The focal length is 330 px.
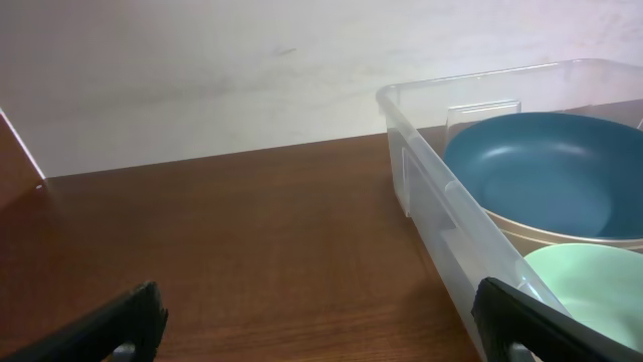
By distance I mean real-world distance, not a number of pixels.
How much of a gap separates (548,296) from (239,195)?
0.425 metres

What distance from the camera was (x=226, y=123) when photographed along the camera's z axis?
0.603m

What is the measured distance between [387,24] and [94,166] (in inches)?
23.92

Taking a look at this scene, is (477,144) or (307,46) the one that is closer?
(477,144)

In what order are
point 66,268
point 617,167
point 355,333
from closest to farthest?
point 355,333
point 617,167
point 66,268

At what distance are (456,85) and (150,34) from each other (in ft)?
1.567

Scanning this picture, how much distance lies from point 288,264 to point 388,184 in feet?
0.632

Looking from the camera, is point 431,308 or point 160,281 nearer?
point 431,308

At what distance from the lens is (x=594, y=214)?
0.319m

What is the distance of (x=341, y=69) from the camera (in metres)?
0.566

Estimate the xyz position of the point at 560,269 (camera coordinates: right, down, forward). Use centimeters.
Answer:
(17.0, 6.3, 23.1)

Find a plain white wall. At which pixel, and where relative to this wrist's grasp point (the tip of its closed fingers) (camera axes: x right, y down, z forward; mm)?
[200,70], offset (-208, -224, 461)

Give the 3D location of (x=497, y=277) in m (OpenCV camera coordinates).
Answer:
(0.084, 0.046, 0.155)

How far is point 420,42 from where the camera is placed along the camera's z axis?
0.550m

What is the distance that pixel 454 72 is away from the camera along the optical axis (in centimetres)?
57.6

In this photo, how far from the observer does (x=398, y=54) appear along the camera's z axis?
558 millimetres

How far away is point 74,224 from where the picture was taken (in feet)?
1.576

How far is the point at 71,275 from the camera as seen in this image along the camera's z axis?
385 mm
